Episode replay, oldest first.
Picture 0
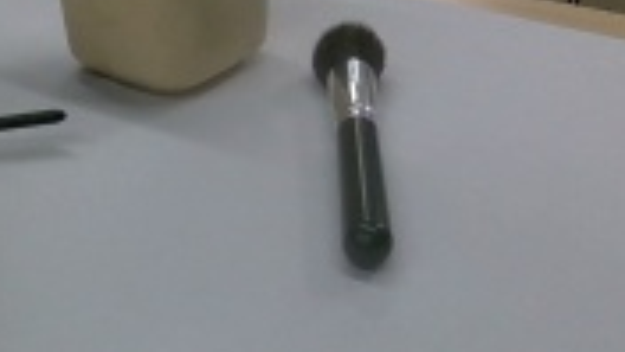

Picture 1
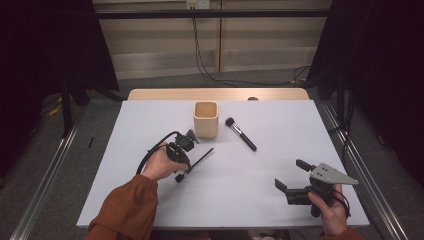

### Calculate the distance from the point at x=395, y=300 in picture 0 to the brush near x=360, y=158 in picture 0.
6.4 cm

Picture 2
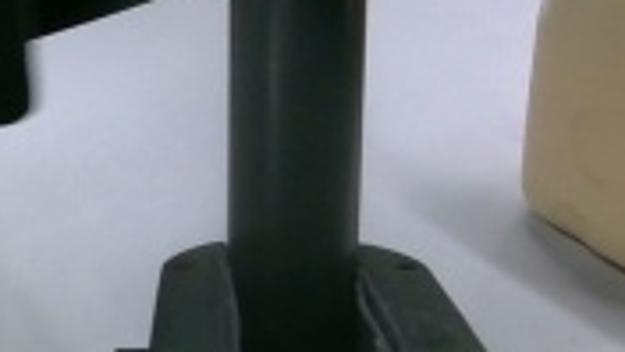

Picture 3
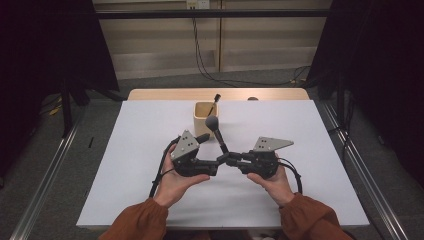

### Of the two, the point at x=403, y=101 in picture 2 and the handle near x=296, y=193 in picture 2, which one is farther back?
the point at x=403, y=101 in picture 2

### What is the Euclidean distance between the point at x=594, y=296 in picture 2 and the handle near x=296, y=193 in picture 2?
20.4 cm

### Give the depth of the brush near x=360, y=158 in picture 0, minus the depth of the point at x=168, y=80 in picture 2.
-12.8 cm

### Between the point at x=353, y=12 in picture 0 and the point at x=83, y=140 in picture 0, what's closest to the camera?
the point at x=83, y=140 in picture 0

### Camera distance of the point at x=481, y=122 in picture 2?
35.1 cm

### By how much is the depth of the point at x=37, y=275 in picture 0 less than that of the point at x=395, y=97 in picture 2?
12.9 cm

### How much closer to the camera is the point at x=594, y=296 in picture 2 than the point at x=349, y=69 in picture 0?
9.7 cm

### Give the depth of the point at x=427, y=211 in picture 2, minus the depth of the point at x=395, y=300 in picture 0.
5.5 cm

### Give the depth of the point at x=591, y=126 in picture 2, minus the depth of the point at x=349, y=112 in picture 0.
-7.5 cm

